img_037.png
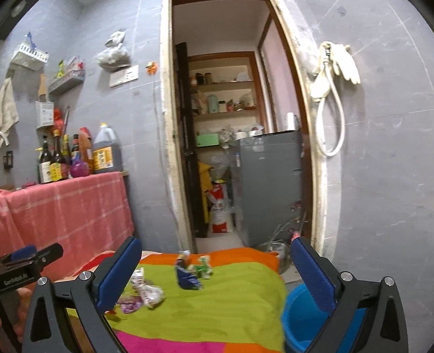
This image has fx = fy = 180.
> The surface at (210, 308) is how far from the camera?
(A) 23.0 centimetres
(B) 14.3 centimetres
A
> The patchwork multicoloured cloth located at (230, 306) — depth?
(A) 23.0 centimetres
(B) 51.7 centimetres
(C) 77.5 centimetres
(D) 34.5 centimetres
A
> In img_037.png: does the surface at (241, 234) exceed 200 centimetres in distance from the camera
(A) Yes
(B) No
B
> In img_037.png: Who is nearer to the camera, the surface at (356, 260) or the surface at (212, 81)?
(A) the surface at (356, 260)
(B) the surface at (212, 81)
A
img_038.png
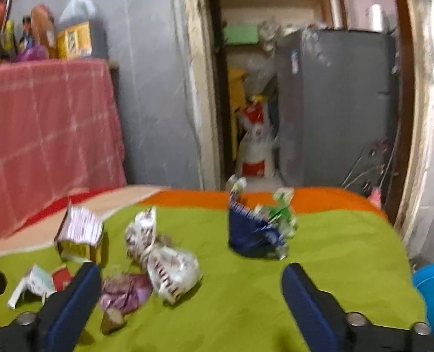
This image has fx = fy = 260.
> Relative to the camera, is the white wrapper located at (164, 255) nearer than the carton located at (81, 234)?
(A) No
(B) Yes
B
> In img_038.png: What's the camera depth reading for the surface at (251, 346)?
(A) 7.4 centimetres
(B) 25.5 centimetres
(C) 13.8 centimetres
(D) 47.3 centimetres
C
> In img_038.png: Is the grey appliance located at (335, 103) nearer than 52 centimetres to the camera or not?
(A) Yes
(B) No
B
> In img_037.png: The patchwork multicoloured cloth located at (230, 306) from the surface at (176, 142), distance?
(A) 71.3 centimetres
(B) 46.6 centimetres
A
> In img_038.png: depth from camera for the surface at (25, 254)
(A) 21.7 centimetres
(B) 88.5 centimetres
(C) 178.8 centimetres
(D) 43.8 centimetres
A
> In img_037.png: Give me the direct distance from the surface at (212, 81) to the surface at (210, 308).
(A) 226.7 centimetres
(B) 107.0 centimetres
A
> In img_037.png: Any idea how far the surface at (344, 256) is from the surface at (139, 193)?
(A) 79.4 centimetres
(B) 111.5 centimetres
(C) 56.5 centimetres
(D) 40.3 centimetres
B
